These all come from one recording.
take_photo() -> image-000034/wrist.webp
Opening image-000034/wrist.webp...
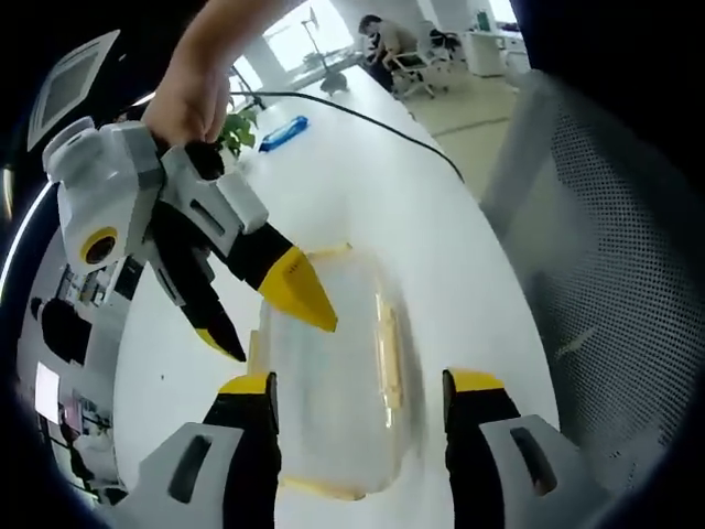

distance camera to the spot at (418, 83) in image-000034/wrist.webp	226cm
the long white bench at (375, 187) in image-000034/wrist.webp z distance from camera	33cm
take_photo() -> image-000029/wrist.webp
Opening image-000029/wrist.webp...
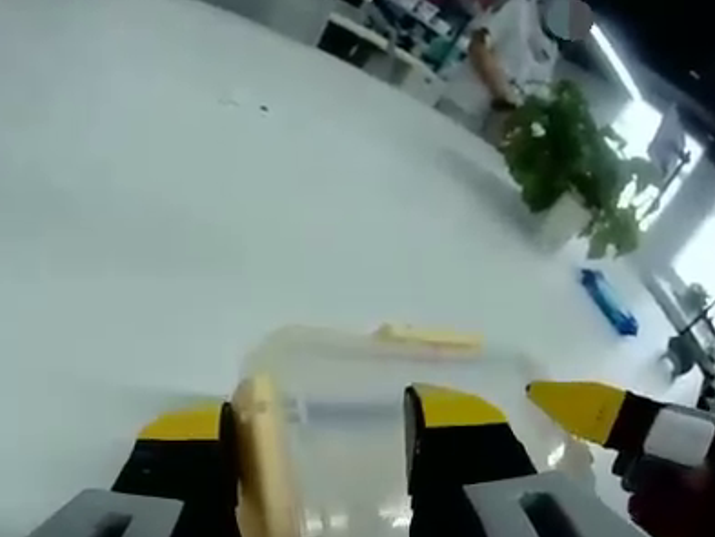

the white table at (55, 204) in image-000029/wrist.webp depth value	17cm
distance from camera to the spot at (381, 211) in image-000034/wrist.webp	30cm
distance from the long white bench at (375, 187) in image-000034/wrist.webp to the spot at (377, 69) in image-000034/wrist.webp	283cm
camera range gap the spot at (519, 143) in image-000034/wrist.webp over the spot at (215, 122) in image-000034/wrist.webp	4cm
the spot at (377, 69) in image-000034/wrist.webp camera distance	208cm
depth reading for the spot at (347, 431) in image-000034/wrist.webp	17cm
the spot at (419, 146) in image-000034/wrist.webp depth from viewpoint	35cm
